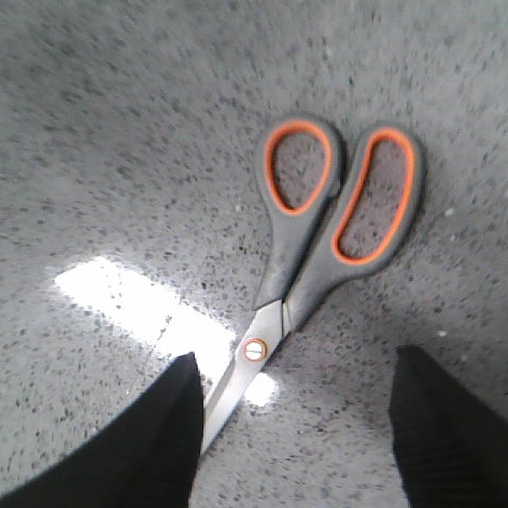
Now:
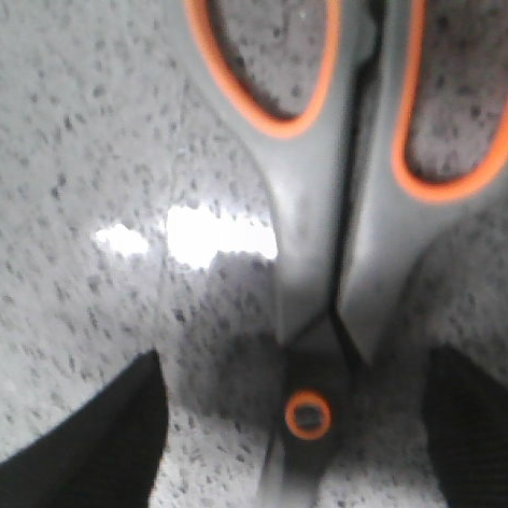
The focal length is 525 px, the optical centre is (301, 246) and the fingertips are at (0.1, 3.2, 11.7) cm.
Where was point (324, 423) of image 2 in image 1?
[261, 355]
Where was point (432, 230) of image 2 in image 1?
[339, 276]
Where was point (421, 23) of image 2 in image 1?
[360, 187]
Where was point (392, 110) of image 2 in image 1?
[337, 219]
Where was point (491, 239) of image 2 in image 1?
[366, 293]
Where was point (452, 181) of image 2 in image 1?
[355, 258]
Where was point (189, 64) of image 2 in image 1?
[257, 172]
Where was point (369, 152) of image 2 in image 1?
[322, 234]
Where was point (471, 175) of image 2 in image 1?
[364, 258]
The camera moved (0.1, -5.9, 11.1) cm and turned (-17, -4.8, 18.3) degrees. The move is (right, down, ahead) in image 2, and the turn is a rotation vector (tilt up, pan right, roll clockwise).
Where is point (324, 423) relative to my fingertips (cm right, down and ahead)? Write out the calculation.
Match in image 1: (261, 355)
Lens distortion: small
With the camera's turn undone = (261, 355) rotated by (17, 4.8, -18.3) degrees = (316, 200)
Shift in y = 200 - 423 = -223 px
Pixels from centre = 200 - 246 = -46 px
Depth = (focal length · move down - pixels from centre · move ahead) / shift = (525 · (-5.9) - (-46) · 11.1) / (-223) = (-3097.5 - (-510.6)) / (-223) = -2586.9 / (-223) = 11.6 cm
Right of the camera = (x - centre x) · depth / focal length = (324 - 301) · 11.6 / 525 = 0.5 cm
Down from the camera = (y - centre y) · depth / focal length = (423 - 246) · 11.6 / 525 = 3.9 cm
From the fingertips = (right, down, depth) - fingertips = (0.5, 3.9, 11.6) - (0.1, 3.2, 11.7) = (0.4, 0.7, -0.1) cm
Between the fingers? yes
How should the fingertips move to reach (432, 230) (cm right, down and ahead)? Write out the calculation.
Match in image 1: (339, 276)
Lens distortion: small
With the camera's turn undone = (339, 276) rotated by (17, 4.8, -18.3) degrees = (367, 98)
Shift in y = 98 - 230 = -132 px
Pixels from centre = 98 - 246 = -148 px
Depth = (focal length · move down - pixels from centre · move ahead) / shift = (525 · (-5.9) - (-148) · 11.1) / (-132) = (-3097.5 - (-1642.8)) / (-132) = -1454.7 / (-132) = 11.0 cm
Right of the camera = (x - centre x) · depth / focal length = (432 - 301) · 11.0 / 525 = 2.7 cm
Down from the camera = (y - centre y) · depth / focal length = (230 - 246) · 11.0 / 525 = -0.3 cm
From the fingertips = (right, down, depth) - fingertips = (2.7, -0.3, 11.0) - (0.1, 3.2, 11.7) = (2.6, -3.5, -0.7) cm
Between the fingers? no
